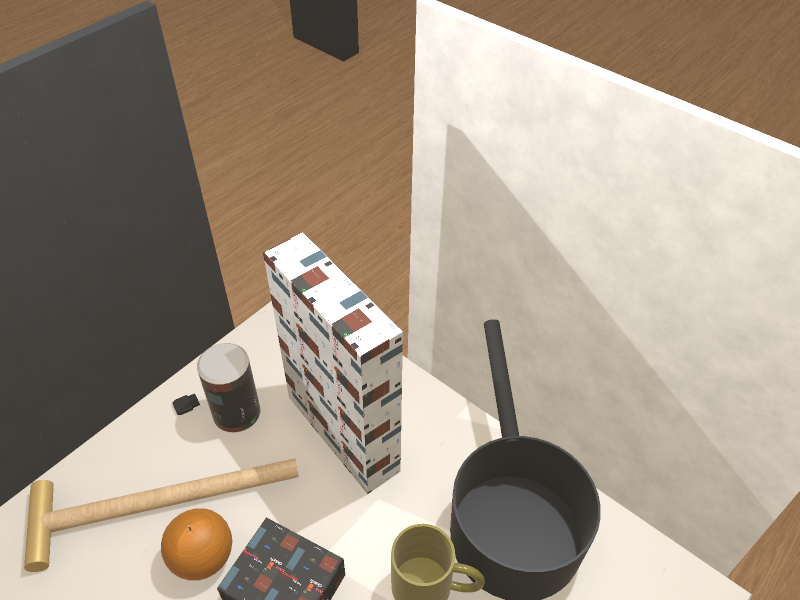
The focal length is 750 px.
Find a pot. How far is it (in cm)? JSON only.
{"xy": [521, 504], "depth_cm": 95.7}
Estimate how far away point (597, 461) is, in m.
1.490
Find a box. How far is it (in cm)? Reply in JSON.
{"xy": [338, 359], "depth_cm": 81.0}
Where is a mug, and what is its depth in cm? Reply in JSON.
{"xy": [427, 564], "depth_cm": 90.3}
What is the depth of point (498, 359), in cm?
97.3
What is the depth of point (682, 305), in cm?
111.1
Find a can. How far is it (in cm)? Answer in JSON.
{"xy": [229, 387], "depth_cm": 94.8}
